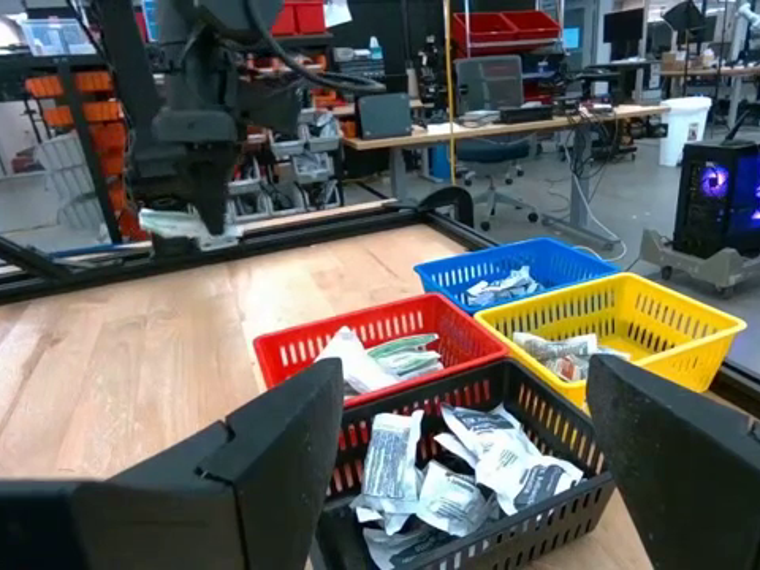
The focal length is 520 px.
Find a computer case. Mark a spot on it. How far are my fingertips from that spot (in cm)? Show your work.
Where the fingertips would meet: at (463, 377), depth ≈ 10.9 cm
Computer case: at (740, 182), depth ≈ 216.3 cm
Ahead = object depth − fingertip depth = 216.3 − 10.9 = 205.4 cm
Right of the fingertips ≈ 137.5 cm
Down from the fingertips ≈ -47.2 cm
Total distance = √(ahead² + right² + down²) = √(205.4² + 137.5² + (-47.2)²) = 251.6 cm
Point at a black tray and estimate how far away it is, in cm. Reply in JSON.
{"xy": [526, 535], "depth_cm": 24.0}
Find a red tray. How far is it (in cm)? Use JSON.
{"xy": [287, 349], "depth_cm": 38.2}
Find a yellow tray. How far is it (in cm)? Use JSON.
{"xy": [673, 333], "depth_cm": 38.8}
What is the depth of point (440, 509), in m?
0.255
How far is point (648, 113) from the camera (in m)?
2.672
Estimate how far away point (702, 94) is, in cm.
474.0
